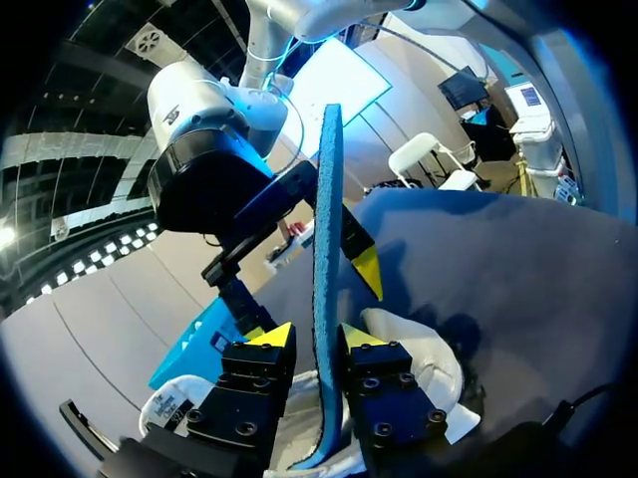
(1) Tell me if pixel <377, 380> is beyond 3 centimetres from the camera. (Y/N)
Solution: Y
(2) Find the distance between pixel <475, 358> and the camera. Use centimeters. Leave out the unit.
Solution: 12.5
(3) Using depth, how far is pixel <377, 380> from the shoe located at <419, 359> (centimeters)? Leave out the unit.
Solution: 4.1
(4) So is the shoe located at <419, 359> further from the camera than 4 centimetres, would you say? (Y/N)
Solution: Y
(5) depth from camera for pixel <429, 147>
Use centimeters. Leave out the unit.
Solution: 125.4
